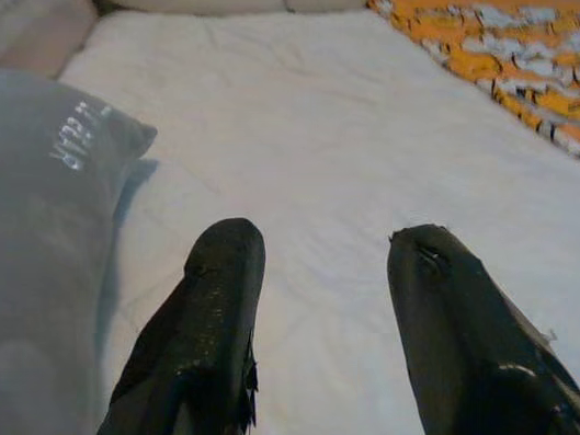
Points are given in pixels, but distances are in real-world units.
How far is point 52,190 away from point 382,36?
0.860 meters

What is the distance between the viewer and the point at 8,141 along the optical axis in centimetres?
28.7

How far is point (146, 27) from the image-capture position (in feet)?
3.022

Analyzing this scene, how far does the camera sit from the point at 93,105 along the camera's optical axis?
39.5 centimetres

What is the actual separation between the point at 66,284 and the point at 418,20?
3.461 feet

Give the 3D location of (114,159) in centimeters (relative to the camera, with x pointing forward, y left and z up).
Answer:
(38.8, 15.3, 5.0)

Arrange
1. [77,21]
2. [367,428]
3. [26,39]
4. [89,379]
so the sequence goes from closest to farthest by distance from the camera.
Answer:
[89,379]
[367,428]
[26,39]
[77,21]

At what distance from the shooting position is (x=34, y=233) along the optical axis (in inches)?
10.04

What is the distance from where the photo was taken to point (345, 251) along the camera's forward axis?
16.20 inches

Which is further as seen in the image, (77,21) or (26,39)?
(77,21)

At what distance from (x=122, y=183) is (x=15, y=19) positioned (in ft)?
1.482

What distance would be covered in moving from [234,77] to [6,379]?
634 millimetres

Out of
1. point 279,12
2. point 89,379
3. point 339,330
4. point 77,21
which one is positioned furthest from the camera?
point 279,12

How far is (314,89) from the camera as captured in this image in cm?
72.8

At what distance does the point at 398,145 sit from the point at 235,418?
1.830ft

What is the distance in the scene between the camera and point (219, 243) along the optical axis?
3.41 inches

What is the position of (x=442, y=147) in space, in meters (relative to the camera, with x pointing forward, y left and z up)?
(0.590, -0.203, 0.093)

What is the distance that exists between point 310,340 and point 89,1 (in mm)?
940

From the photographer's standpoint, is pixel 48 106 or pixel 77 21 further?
pixel 77 21

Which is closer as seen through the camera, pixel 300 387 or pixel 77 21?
pixel 300 387

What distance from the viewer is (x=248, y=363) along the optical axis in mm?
77

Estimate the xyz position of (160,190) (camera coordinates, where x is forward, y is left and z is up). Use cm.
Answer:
(47.2, 13.6, 2.9)

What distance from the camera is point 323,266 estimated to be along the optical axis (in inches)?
15.44
